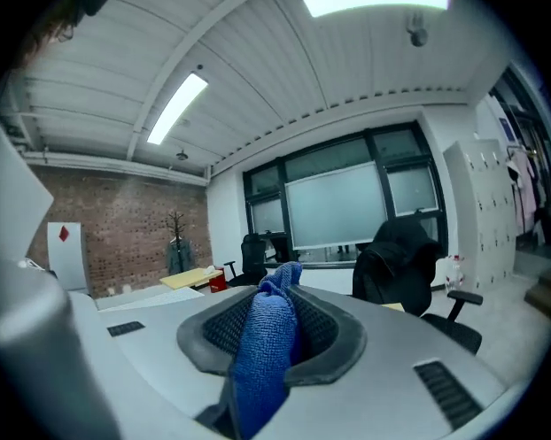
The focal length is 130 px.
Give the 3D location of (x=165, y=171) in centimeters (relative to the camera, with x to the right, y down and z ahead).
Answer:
(-219.7, -97.9, 213.7)

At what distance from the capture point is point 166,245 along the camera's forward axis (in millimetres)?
2304

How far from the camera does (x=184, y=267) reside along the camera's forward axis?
237.4cm

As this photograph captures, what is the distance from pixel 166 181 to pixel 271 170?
2401 mm

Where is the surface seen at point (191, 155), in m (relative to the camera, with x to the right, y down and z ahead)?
(-1.763, -1.373, 2.401)

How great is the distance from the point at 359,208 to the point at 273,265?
6.215 ft

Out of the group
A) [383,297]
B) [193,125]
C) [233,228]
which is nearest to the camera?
[383,297]

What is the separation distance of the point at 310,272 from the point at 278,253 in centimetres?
75.3

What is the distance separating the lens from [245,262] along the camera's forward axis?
7.735 ft

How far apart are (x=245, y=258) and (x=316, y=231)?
1364 mm

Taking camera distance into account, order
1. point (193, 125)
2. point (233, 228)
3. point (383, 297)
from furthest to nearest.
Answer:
point (233, 228) → point (193, 125) → point (383, 297)

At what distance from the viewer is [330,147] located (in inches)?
87.47

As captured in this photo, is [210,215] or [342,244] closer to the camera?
[342,244]

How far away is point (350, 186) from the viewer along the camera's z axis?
2039 millimetres

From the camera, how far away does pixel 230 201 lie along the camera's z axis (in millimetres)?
2867

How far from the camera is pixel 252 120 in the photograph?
6.086 feet

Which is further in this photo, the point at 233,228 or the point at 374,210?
the point at 233,228

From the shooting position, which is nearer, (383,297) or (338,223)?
(383,297)

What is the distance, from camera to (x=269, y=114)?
177.4 cm

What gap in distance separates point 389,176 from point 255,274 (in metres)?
2.72

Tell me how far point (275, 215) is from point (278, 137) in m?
1.48

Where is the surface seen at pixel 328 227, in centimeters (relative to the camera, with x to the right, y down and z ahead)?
(90.4, 13.6, 222.0)

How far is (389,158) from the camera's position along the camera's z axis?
5.552ft
